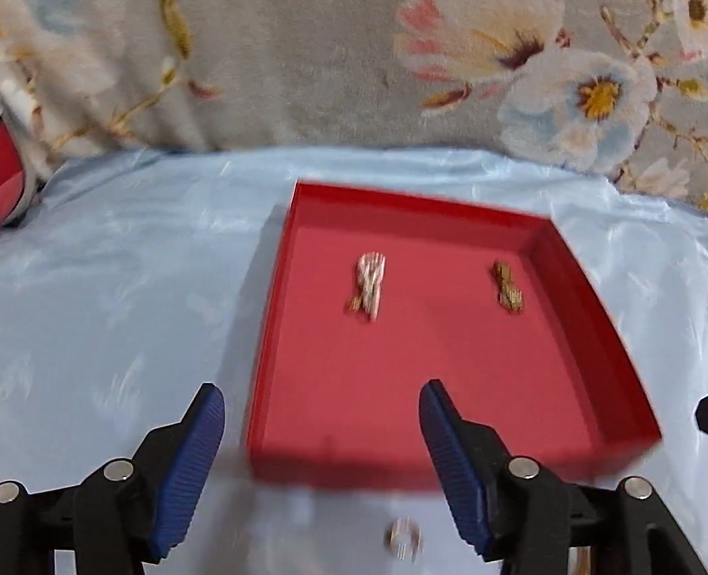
> the spot at column 292, row 298 further than 400 mm from cam
no
> Judging from the image, how far is the pale blue bedsheet located at column 84, row 327 from the red tray located at column 560, row 308 in mm? Roughly is fine.
378
> Could you estimate how far the pale blue bedsheet located at column 84, row 327 is from the camera in mm? Roughly is fine.
247
> Length of the straight line joining the spot at column 135, row 203 and the spot at column 378, row 368 in mm? Roughly is fine.
258
> What depth would a depth sensor at the camera report for the red tray located at column 560, row 308 in mm? Roughly is fine.
328
> What distance is the spot at column 141, row 60 from the camera at in mm? Roughly is fine.
337
> Of the spot at column 125, row 149 and the spot at column 132, row 194, is the latter farther from the camera?
no
> So which is further, the spot at column 436, row 66 or the spot at column 378, row 368?
spot at column 436, row 66
